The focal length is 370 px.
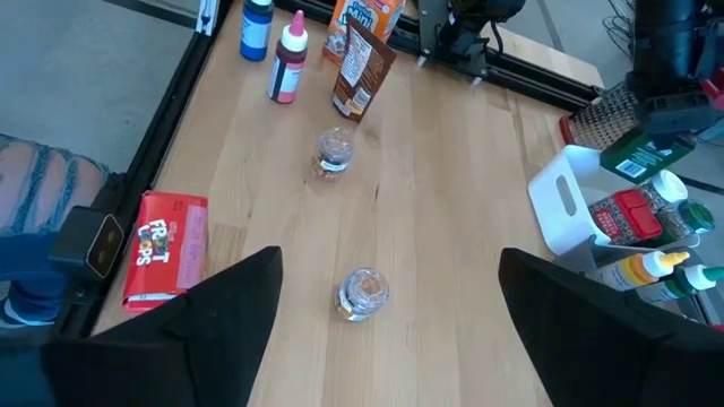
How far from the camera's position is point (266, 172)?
1.354ft

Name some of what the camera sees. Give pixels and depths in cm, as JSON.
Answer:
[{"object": "small green-labelled container", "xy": [643, 153], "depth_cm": 45.2}]

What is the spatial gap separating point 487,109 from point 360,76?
26.8cm

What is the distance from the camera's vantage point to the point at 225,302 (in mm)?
71

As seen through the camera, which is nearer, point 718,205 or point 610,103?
point 610,103

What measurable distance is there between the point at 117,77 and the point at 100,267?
139.0cm

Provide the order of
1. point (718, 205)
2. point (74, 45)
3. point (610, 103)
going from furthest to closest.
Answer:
1. point (718, 205)
2. point (74, 45)
3. point (610, 103)

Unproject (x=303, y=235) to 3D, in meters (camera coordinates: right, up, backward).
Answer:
(-0.059, -0.036, -0.391)

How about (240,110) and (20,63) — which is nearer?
(240,110)

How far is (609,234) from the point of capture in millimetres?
483

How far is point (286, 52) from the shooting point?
40.2 centimetres

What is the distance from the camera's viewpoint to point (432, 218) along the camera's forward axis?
0.459m

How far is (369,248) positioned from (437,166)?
0.168 meters

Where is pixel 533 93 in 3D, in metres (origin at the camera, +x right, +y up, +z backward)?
(0.316, 0.197, -0.664)

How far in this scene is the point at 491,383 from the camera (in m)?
0.380

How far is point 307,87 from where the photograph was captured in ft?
1.627

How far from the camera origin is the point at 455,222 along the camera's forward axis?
469 millimetres

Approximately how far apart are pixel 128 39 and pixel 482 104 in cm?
150.8
